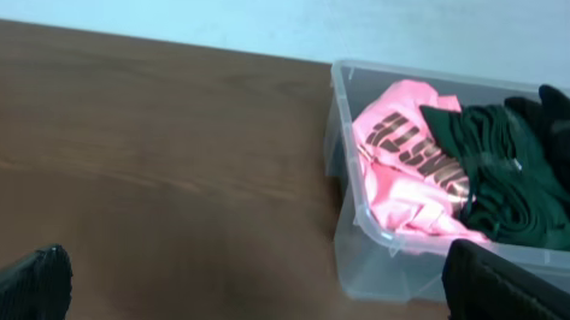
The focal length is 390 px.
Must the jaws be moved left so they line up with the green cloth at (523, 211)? Nope.
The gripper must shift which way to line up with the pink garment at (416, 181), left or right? right
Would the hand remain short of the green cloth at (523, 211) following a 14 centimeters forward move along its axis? Yep.
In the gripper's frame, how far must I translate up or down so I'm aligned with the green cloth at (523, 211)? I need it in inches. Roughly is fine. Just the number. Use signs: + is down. 6
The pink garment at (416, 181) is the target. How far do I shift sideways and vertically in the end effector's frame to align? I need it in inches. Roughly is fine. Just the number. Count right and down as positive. (6, 5)
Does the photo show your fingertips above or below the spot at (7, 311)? Above.
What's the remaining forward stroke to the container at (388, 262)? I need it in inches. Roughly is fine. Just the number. 7
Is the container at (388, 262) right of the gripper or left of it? right
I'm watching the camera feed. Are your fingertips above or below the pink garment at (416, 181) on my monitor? Below.
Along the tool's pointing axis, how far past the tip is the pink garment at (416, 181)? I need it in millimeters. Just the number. 231
